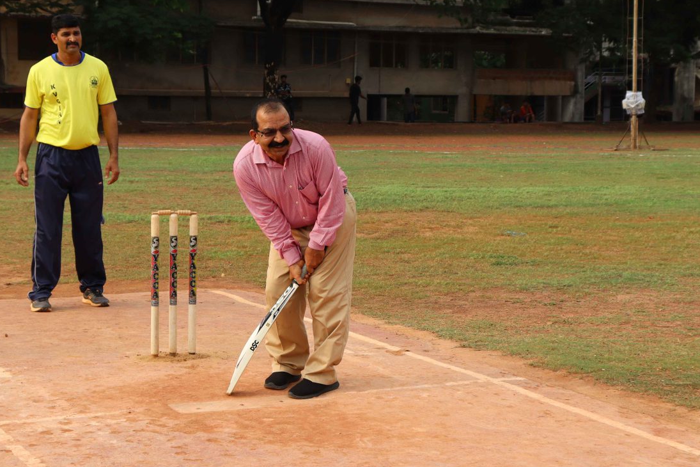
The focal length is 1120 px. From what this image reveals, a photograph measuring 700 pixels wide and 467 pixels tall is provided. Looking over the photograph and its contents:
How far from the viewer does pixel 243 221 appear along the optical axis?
14290mm

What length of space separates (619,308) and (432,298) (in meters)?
1.54

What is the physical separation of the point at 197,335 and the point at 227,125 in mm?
35741

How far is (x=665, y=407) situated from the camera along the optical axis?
19.9 feet

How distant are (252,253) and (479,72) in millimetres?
43509

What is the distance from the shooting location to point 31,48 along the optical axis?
4399 centimetres

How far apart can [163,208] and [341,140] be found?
67.8ft

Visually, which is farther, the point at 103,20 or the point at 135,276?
the point at 103,20

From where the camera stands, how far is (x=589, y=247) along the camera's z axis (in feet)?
40.0

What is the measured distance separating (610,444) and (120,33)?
3399 cm

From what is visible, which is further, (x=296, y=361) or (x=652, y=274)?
(x=652, y=274)

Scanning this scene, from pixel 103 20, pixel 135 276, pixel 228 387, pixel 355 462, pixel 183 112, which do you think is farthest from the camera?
pixel 183 112

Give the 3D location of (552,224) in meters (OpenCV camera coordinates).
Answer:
(2.54, -0.12, 14.09)

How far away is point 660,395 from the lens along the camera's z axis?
630 cm

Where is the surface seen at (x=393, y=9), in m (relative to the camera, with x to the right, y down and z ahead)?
(1.98, -10.15, 51.03)

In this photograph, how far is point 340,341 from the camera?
6.18 meters

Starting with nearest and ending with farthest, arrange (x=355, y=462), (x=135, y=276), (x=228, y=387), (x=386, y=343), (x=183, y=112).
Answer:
(x=355, y=462) → (x=228, y=387) → (x=386, y=343) → (x=135, y=276) → (x=183, y=112)

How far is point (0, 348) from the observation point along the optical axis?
7052mm

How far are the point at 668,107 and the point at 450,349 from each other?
6007cm

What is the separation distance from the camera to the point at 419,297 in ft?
31.0

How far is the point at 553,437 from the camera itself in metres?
5.39

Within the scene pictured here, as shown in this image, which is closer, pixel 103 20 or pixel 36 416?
pixel 36 416

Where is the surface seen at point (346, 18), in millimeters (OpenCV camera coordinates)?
(-140, -9520, 49884)
